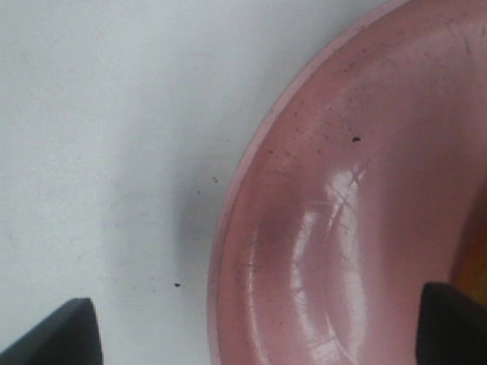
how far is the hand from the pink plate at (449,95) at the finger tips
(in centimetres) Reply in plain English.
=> The gap between the jaw tips and the pink plate at (449,95) is about 11.2 centimetres.
